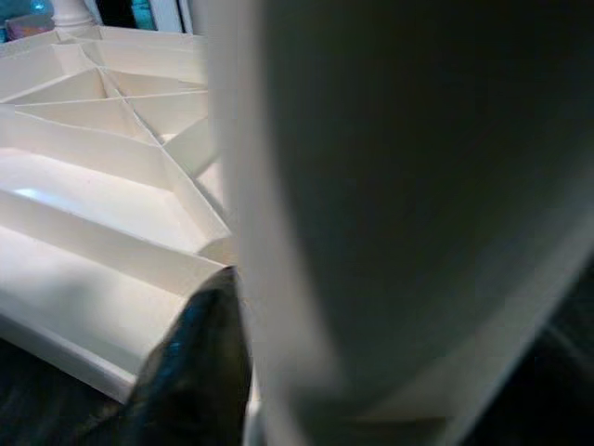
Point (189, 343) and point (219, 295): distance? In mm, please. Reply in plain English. A straight line from point (189, 343) to point (219, 295) would be 10 millimetres long.
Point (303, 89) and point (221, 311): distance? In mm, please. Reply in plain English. A straight line from point (303, 89) to point (221, 311) would be 39 millimetres long.
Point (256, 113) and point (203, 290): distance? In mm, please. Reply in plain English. A straight line from point (256, 113) to point (203, 290) would be 38 millimetres long.
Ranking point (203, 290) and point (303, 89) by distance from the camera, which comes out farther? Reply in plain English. Ranking point (203, 290) and point (303, 89) by depth, the farther comes out as point (203, 290).
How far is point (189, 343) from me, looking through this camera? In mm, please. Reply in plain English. The distance from the camera to point (189, 343) is 65 millimetres.
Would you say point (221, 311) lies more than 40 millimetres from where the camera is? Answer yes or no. Yes.
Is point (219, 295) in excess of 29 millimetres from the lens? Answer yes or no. Yes.
